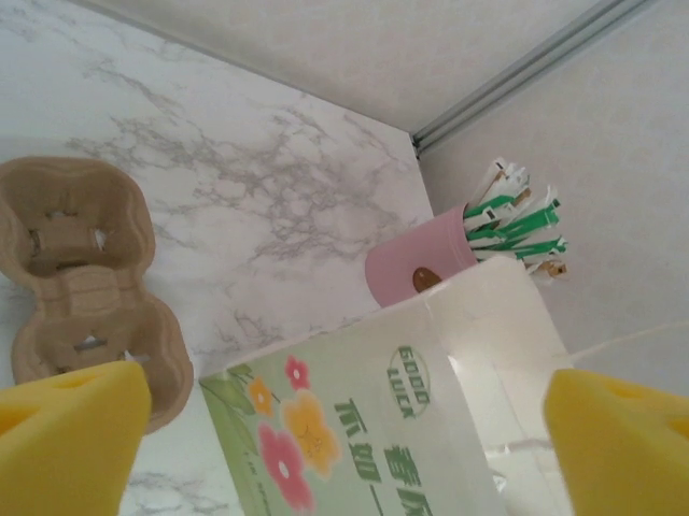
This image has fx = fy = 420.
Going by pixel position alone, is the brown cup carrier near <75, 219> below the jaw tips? No.
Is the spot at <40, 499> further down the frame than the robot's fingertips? Yes.
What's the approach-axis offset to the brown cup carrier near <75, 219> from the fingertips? 24.2cm.
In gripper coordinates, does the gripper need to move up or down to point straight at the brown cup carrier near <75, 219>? Down.
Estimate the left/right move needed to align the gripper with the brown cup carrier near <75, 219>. Left: 22.6cm.
